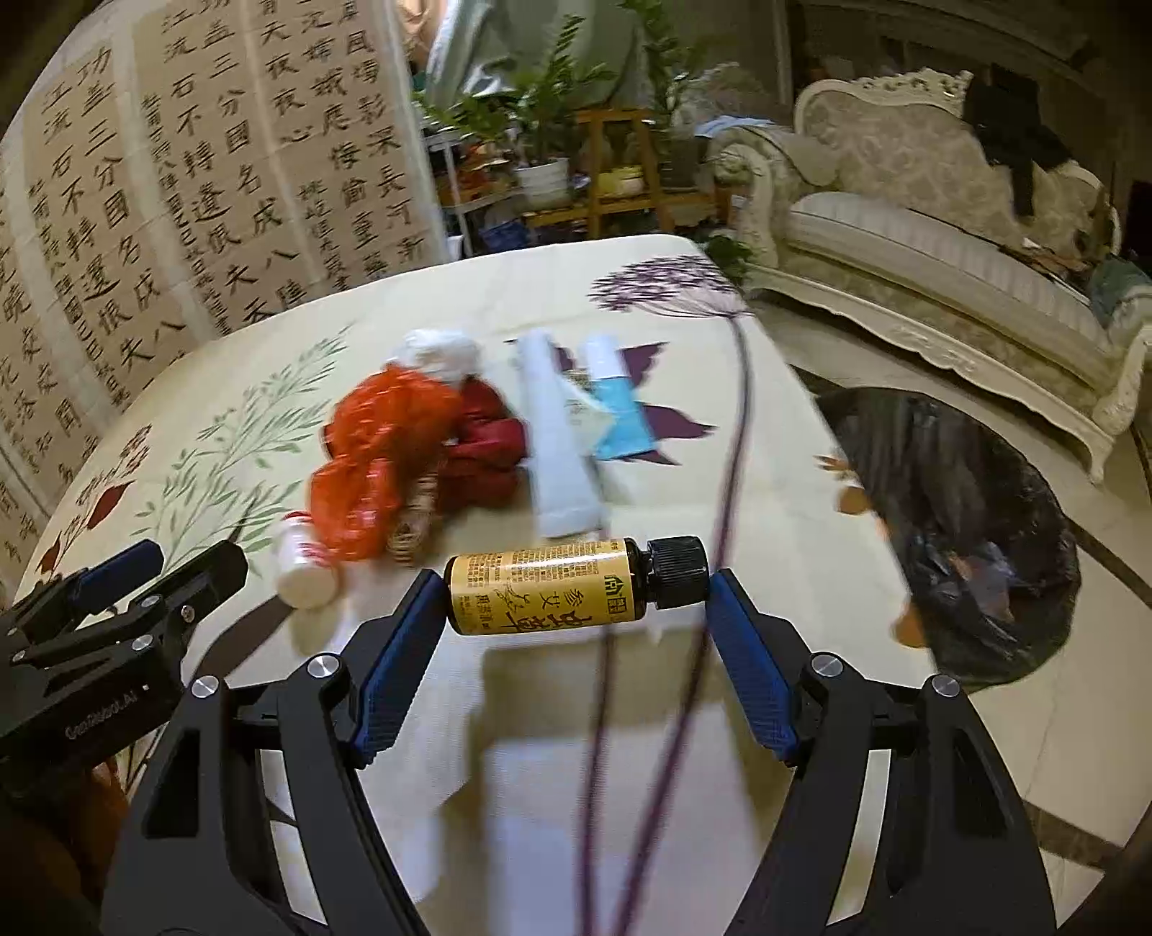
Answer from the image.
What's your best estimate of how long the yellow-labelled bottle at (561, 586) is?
6.7 cm, roughly.
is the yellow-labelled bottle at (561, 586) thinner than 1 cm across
No
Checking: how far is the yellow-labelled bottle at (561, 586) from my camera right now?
Roughly 10.9 cm.
